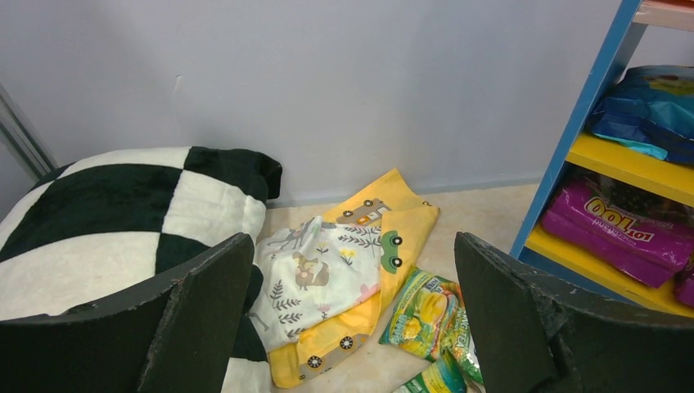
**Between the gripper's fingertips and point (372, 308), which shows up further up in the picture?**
the gripper's fingertips

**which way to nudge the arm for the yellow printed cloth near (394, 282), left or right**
right

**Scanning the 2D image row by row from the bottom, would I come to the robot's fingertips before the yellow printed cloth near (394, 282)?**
nope

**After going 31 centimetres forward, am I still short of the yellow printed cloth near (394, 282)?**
nope

